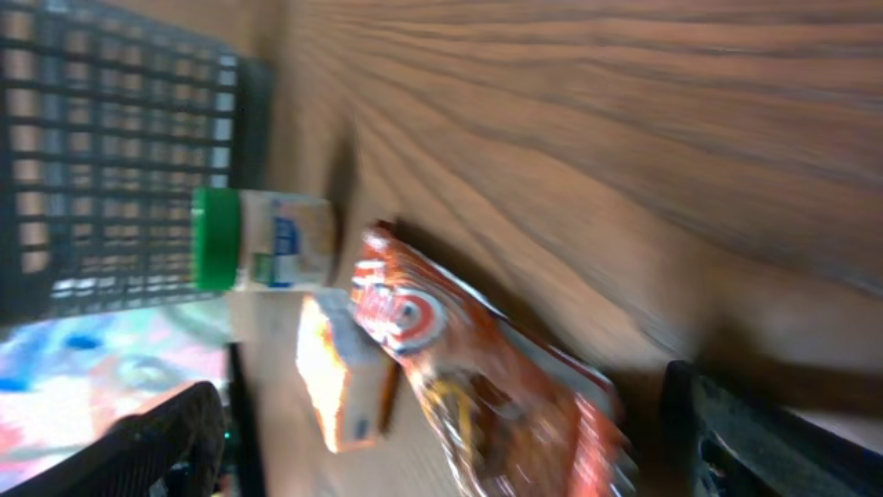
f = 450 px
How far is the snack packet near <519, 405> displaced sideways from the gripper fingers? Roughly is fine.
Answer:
0.02 meters to the right
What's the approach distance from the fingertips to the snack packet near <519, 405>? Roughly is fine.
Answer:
0.02 meters
